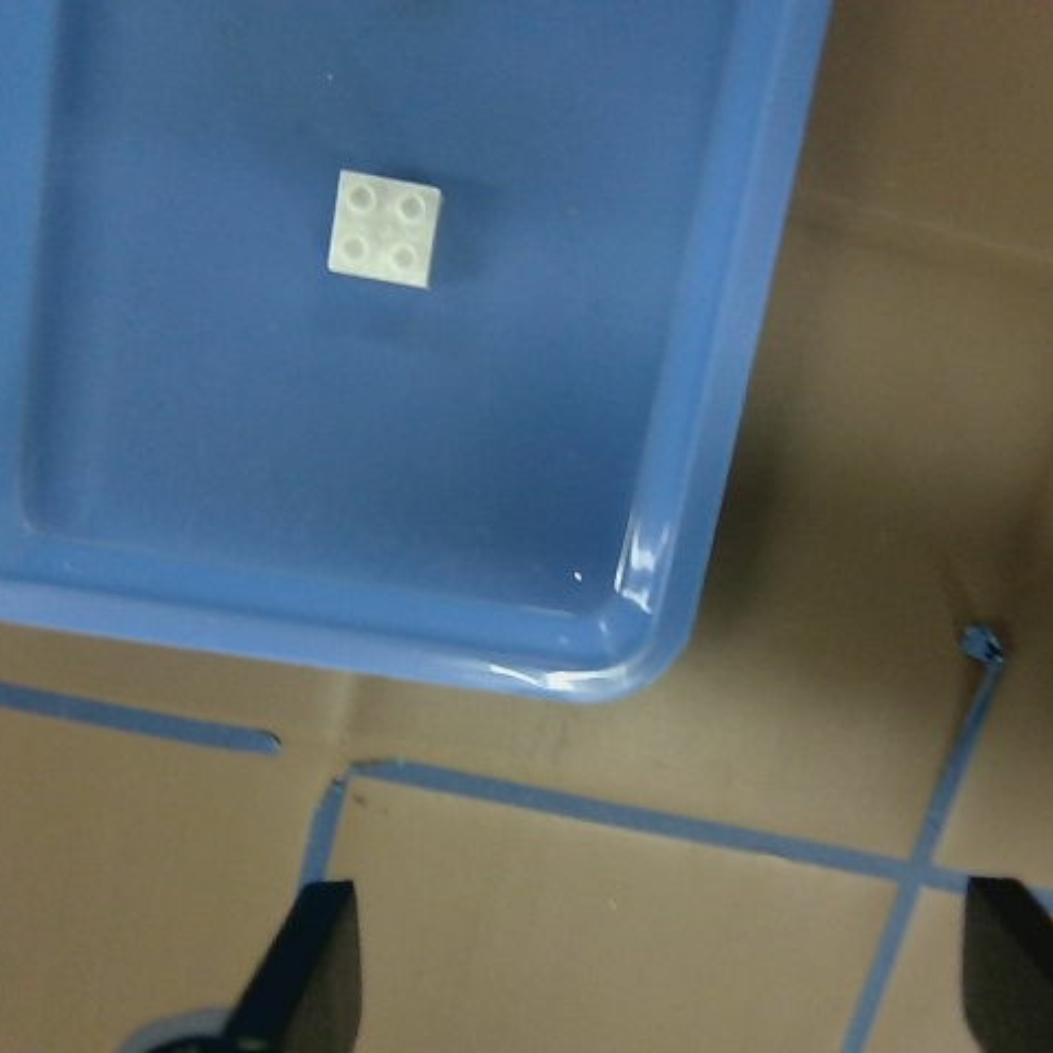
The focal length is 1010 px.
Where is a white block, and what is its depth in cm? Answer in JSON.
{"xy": [385, 218], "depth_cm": 35.9}
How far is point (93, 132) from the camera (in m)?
0.36
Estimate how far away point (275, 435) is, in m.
0.39
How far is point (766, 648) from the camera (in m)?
0.43
